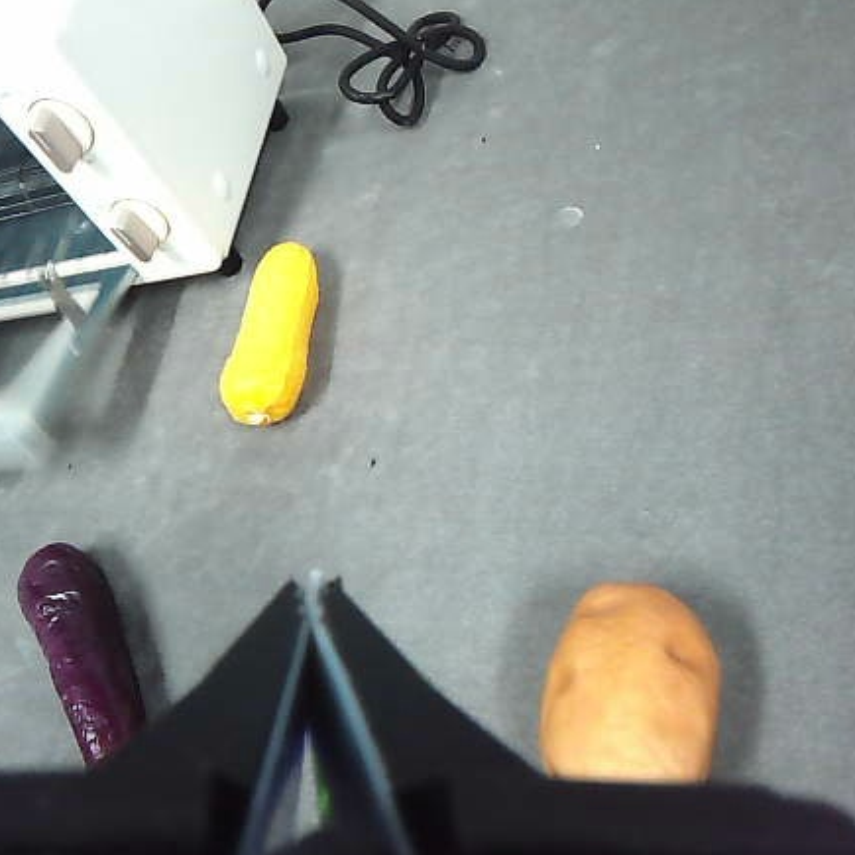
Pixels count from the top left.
1. Along the approach axis only, how far from the fingertips to the orange-brown potato?
13.2 cm or so.
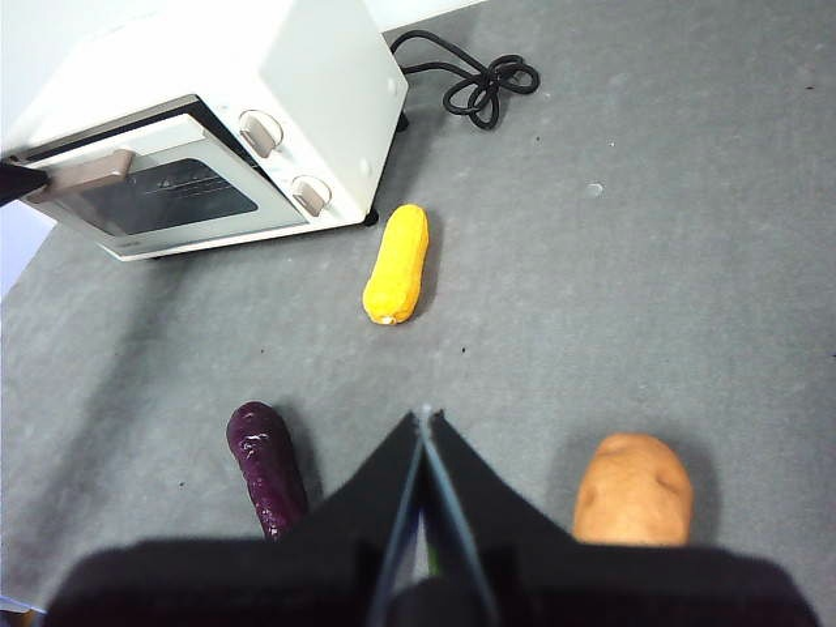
2. Along the approach axis only, how far from the fingertips to the purple eggplant?
28.6 cm or so.
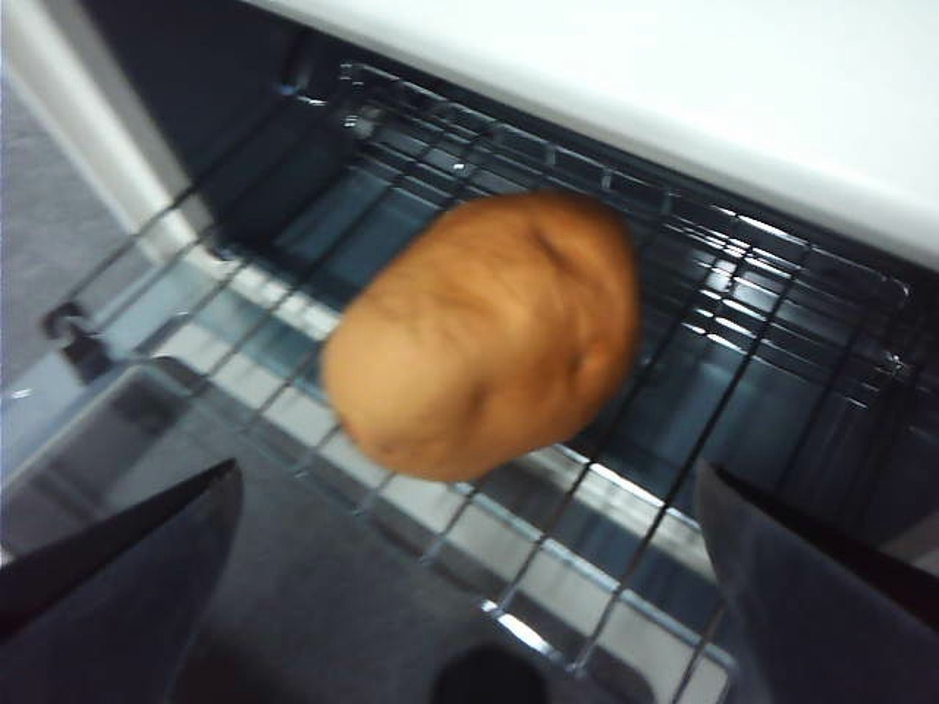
3. Along the approach axis only, how far from the fingertips to the orange-brown potato?
1.8 cm or so.
